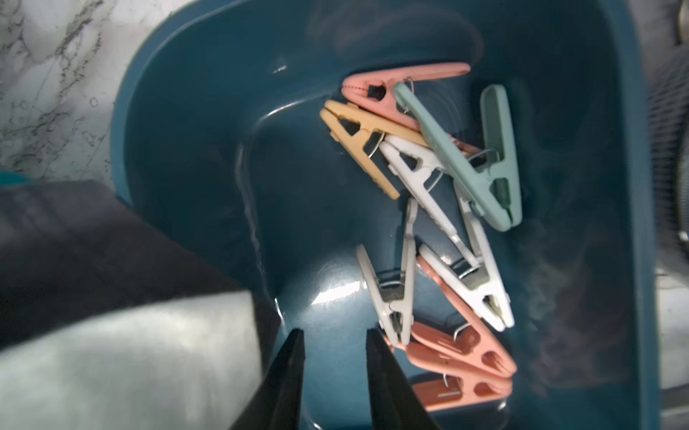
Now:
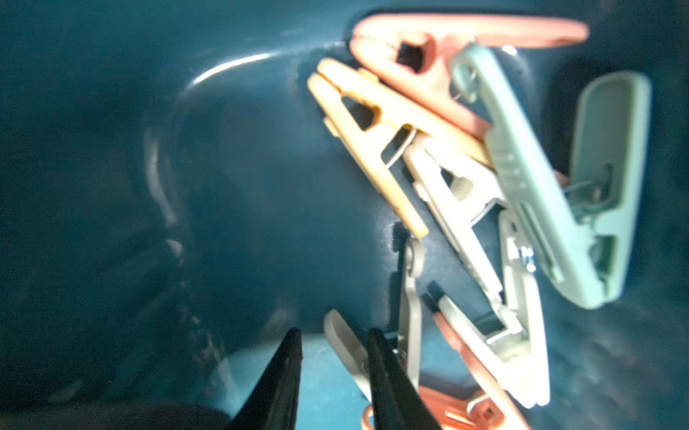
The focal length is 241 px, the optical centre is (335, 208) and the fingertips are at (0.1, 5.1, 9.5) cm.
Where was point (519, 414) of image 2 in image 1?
[492, 335]
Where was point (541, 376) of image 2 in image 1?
[502, 301]
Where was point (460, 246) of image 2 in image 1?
[423, 203]
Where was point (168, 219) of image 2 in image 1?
[245, 202]
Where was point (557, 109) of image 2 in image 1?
[474, 109]
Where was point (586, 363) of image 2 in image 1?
[538, 289]
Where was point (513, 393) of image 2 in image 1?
[485, 318]
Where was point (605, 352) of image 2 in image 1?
[547, 276]
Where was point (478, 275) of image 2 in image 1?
[438, 222]
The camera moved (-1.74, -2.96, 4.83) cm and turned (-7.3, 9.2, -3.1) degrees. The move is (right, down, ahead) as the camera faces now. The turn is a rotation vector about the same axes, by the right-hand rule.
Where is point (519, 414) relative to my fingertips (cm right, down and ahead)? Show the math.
Match in image 1: (492, 335)
Lens distortion: small
Without the rotation = (492, 335) rotated by (7.3, -9.2, 3.1) degrees = (430, 296)
Shift in y = 296 - 414 = -118 px
Pixels from centre = 296 - 208 = 88 px
Depth = (focal length × move down - pixels from centre × move ahead) / shift = (241 × (-2.96) - 88 × 4.83) / (-118) = (-713.36 - 425.04) / (-118) = -1138.4 / (-118) = 9.6 cm
Right of the camera ≈ 7.4 cm
Down from the camera ≈ 7.7 cm
Offset = (right, down, depth) - fingertips = (7.4, 7.7, 9.6) - (0.1, 5.1, 9.5) = (7.3, 2.6, 0.1) cm
Would the fingertips close on that exact spot? no
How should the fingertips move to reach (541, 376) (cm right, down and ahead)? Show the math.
Match in image 1: (502, 301)
Lens distortion: small
Without the rotation = (502, 301) rotated by (7.3, -9.2, 3.1) degrees = (441, 268)
Shift in y = 268 - 376 = -108 px
Pixels from centre = 268 - 208 = 60 px
Depth = (focal length × move down - pixels from centre × move ahead) / shift = (241 × (-2.96) - 60 × 4.83) / (-108) = (-713.36 - 289.8) / (-108) = -1003.16 / (-108) = 9.3 cm
Right of the camera ≈ 7.9 cm
Down from the camera ≈ 6.0 cm
Offset = (right, down, depth) - fingertips = (7.9, 6.0, 9.3) - (0.1, 5.1, 9.5) = (7.8, 0.9, -0.2) cm
Would the fingertips close on that exact spot? no
